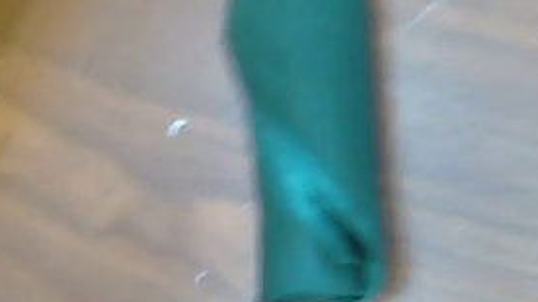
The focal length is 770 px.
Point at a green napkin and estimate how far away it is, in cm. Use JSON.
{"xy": [297, 28], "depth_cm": 37.7}
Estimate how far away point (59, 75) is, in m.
0.48
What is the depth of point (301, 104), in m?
0.38
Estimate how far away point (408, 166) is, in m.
0.38
